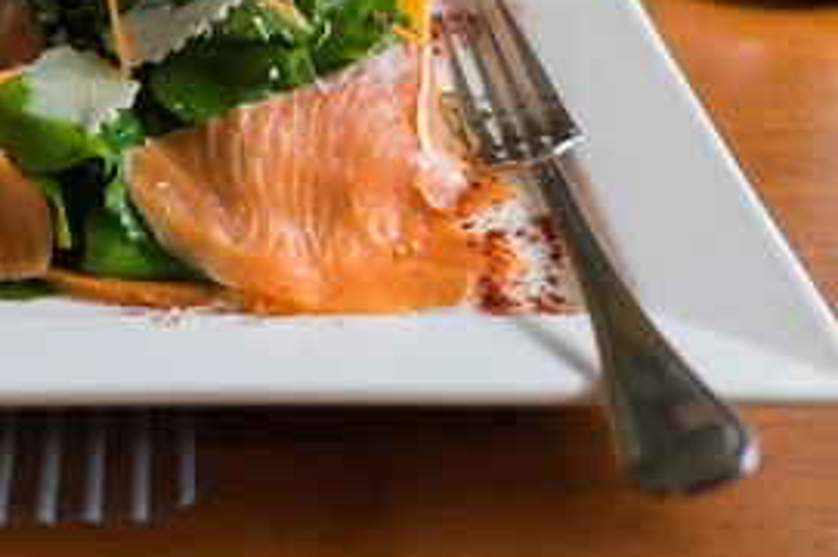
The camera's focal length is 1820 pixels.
From the lens, the white square plate is about 0.361 meters away.
From the viewpoint of this photo, the silver fork is 0.364 meters away.
